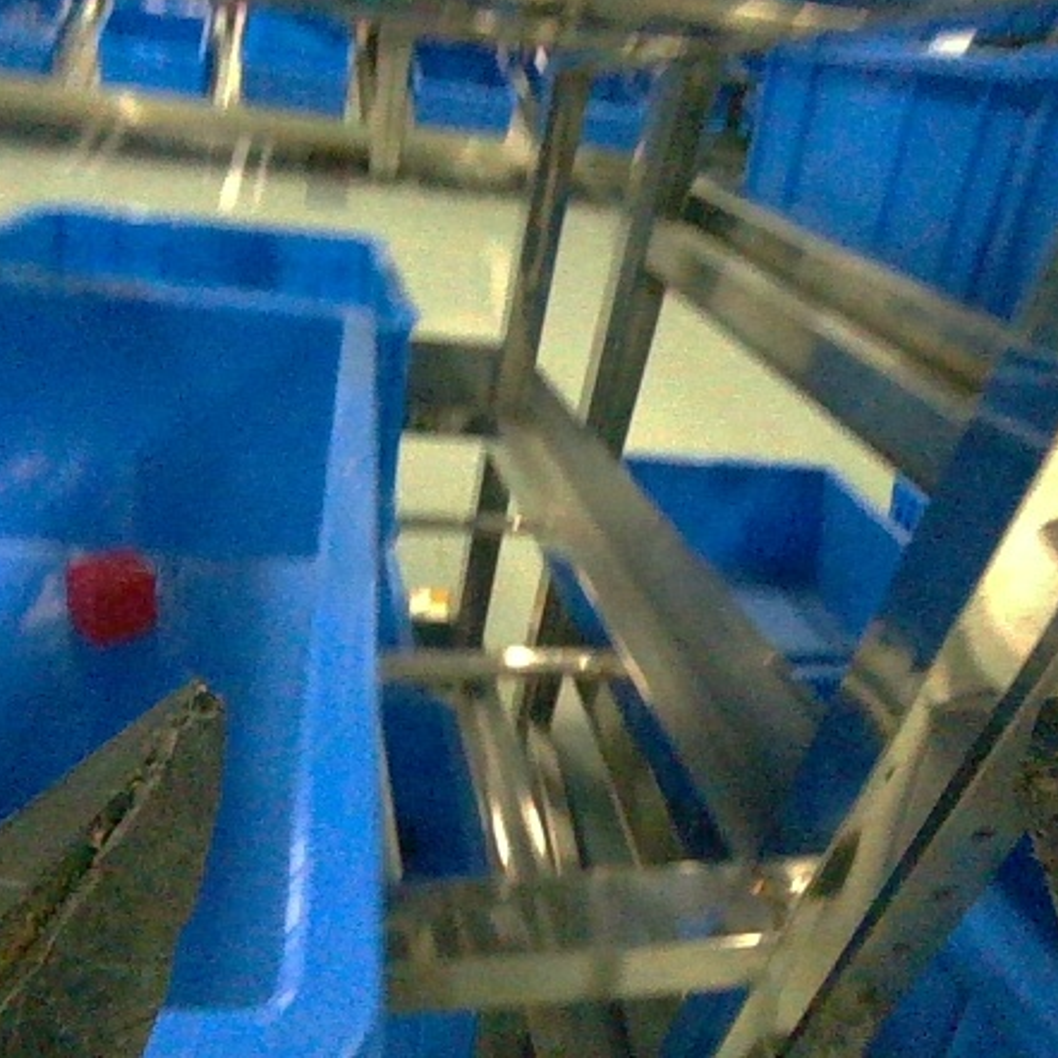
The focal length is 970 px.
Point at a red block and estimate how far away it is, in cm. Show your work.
Position in the image: (111, 585)
Edges: (106, 551), (119, 641)
Span in pixels = sqrt((119 - 106)^2 + (641 - 551)^2) = 91 px
Actual span: about 5.1 cm
Distance = focal length * actual span / span in pixels = 970 * 5.1 / 91 = 54.4 cm
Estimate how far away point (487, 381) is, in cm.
102.2
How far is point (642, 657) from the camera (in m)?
0.620
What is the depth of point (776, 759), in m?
0.499
